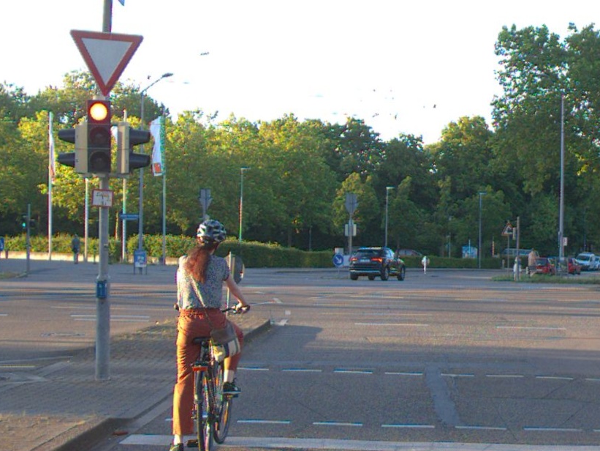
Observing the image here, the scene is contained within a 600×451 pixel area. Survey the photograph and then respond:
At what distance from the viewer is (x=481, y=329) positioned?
24379 mm

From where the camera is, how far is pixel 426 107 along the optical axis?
3828 centimetres

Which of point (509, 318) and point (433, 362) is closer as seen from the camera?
point (433, 362)

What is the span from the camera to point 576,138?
64.8 m

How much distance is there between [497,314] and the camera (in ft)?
92.9

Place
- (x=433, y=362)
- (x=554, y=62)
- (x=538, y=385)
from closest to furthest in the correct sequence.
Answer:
(x=538, y=385), (x=433, y=362), (x=554, y=62)

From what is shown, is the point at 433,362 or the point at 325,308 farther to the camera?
the point at 325,308

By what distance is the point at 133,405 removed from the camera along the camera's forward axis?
12.2 metres

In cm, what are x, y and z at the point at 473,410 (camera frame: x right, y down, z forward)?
(183, 186, 1234)

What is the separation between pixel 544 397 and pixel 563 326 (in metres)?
11.9

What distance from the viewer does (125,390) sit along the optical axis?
44.0 feet

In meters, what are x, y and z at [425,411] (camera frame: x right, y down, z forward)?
(1.29, 1.83, 12.11)

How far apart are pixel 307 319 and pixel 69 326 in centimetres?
521

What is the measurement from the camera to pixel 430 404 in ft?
41.7

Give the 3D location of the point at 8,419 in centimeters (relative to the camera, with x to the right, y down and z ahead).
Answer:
(-244, 156, 1031)

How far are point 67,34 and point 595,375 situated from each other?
817cm

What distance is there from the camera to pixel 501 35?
67.9 meters

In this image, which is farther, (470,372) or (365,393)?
(470,372)

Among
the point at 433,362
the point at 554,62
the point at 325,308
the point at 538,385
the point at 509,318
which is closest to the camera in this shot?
the point at 538,385

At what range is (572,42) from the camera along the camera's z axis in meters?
66.3

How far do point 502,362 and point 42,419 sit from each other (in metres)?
8.95

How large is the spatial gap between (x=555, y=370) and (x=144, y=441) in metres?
8.18

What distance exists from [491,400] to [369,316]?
13986 millimetres
